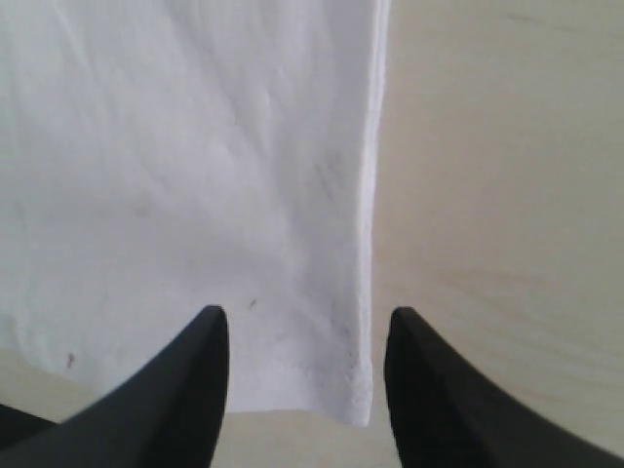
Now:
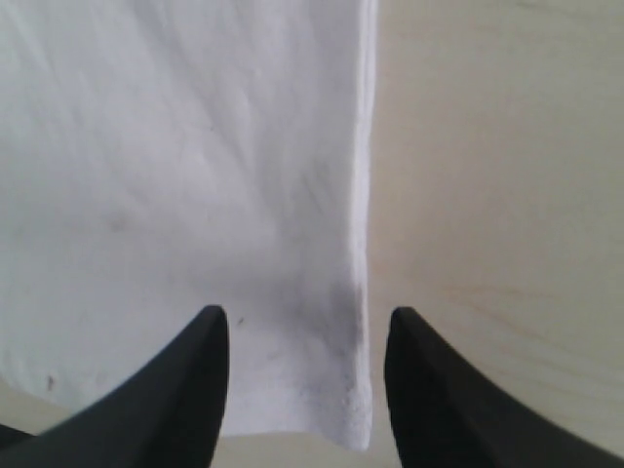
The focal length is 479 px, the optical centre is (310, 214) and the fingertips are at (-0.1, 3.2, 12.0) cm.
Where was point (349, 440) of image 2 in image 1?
[351, 415]
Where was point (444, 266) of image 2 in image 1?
[443, 251]
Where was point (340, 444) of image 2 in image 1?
[342, 420]
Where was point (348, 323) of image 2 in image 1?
[353, 303]
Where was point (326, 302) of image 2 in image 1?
[333, 285]
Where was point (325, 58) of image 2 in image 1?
[340, 59]
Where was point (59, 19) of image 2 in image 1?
[101, 18]
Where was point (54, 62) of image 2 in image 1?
[93, 57]
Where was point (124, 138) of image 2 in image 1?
[153, 129]
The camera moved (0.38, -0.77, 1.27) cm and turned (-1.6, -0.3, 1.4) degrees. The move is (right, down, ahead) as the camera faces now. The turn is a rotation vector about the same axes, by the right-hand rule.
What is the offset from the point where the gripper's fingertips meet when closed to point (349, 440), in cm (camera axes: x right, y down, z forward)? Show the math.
Match in image 1: (351, 415)
Lens distortion: small
Without the rotation = (351, 415) rotated by (1.6, 0.3, -1.4) degrees = (358, 398)
Shift in y = 398 - 440 = -42 px
Pixels from centre = 398 - 214 = 184 px
Depth = (focal length * move down - pixels from centre * move ahead) / shift = (479 * (-0.77) - 184 * 1.27) / (-42) = (-368.83 - 233.68) / (-42) = -602.51 / (-42) = 14.3 cm
Right of the camera = (x - centre x) * depth / focal length = (349 - 310) * 14.3 / 479 = 1.2 cm
Down from the camera = (y - centre y) * depth / focal length = (440 - 214) * 14.3 / 479 = 6.7 cm
From the fingertips = (right, down, depth) - fingertips = (1.2, 6.7, 14.3) - (-0.1, 3.2, 12.0) = (1.3, 3.5, 2.3) cm
Between the fingers? no
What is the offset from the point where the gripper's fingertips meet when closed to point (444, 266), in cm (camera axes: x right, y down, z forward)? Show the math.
Match in image 1: (443, 251)
Lens distortion: small
Without the rotation = (443, 251) rotated by (1.6, 0.3, -1.4) degrees = (446, 234)
Shift in y = 234 - 266 = -32 px
Pixels from centre = 234 - 214 = 20 px
Depth = (focal length * move down - pixels from centre * move ahead) / shift = (479 * (-0.77) - 20 * 1.27) / (-32) = (-368.83 - 25.4) / (-32) = -394.23 / (-32) = 12.3 cm
Right of the camera = (x - centre x) * depth / focal length = (444 - 310) * 12.3 / 479 = 3.4 cm
Down from the camera = (y - centre y) * depth / focal length = (266 - 214) * 12.3 / 479 = 1.3 cm
From the fingertips = (right, down, depth) - fingertips = (3.4, 1.3, 12.3) - (-0.1, 3.2, 12.0) = (3.5, -1.9, 0.3) cm
Between the fingers? maybe
